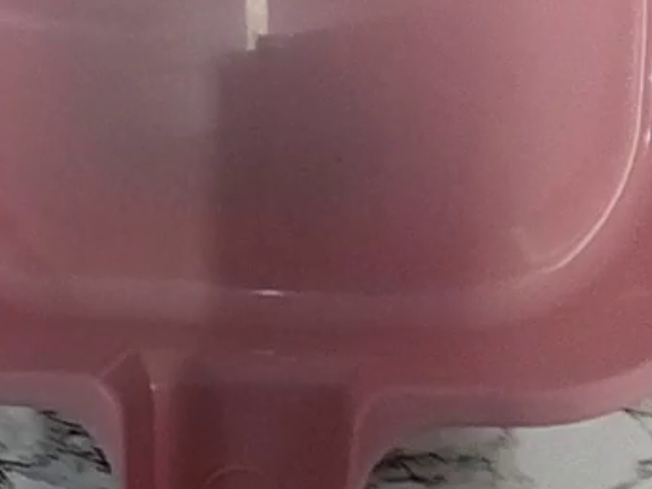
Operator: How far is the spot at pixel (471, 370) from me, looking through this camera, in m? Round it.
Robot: approx. 0.07 meters
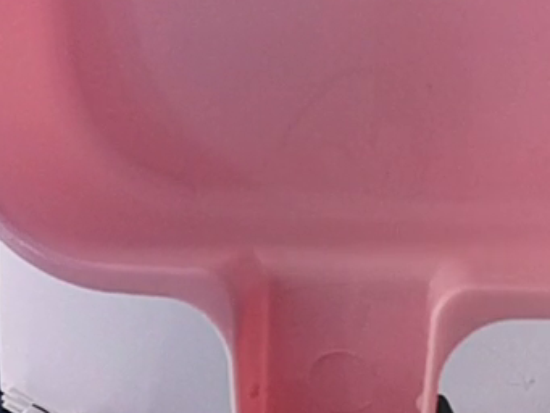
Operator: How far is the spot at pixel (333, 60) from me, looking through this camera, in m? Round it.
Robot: approx. 0.10 meters
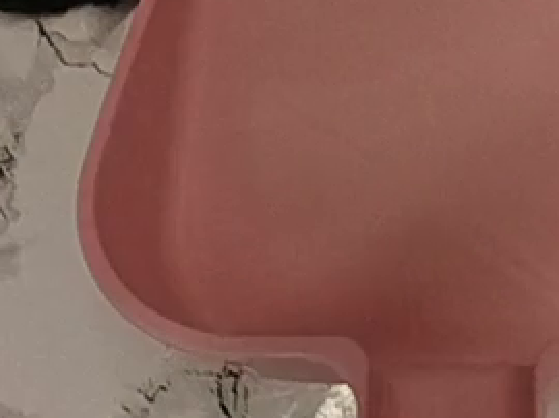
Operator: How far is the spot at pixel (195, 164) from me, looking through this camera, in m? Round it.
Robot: approx. 0.16 meters
